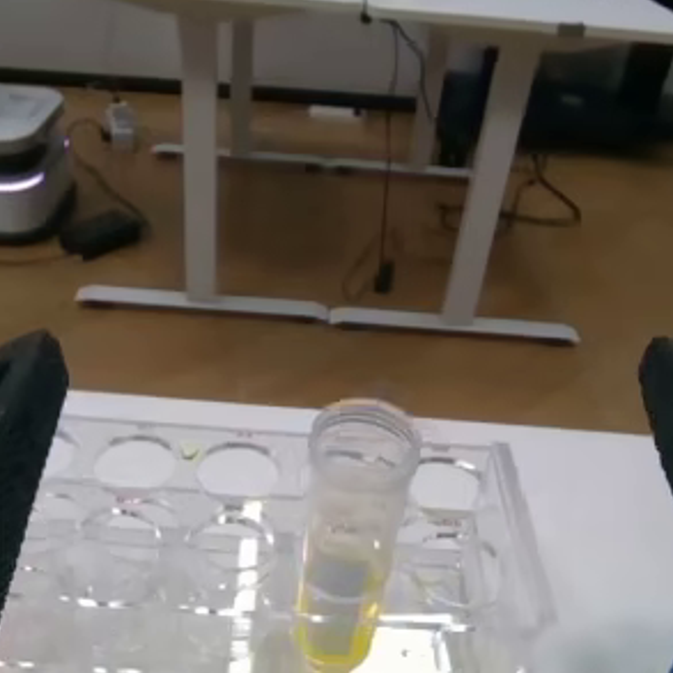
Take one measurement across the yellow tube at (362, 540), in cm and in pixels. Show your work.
Real span ~ 2.9 cm
Edges: (305, 526), (397, 549)
Span in pixels = sqrt((397 - 305)**2 + (549 - 526)**2) = 95 px
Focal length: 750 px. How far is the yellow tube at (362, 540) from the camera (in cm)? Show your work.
Distance from the camera = focal length * real span / span in pixels = 750 * 2.9 / 95 = 22.9 cm
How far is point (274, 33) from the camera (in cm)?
298.5
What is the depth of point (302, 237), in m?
2.115
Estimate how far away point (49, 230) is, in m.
2.024
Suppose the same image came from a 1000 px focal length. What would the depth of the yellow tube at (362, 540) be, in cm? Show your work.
Distance from the camera = focal length * real span / span in pixels = 1000 * 2.9 / 95 = 30.5 cm
